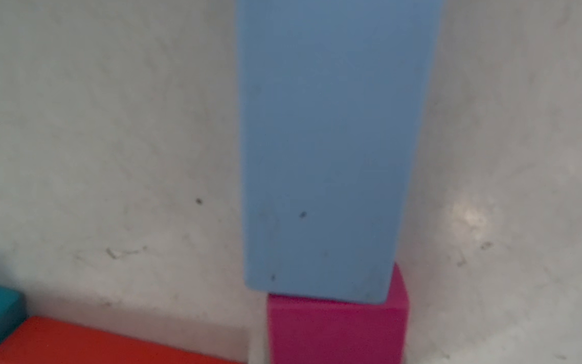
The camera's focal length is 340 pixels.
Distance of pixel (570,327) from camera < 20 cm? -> yes
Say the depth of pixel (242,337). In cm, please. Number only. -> 9.4
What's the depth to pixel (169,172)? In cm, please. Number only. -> 7.7
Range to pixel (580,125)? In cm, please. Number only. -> 5.8
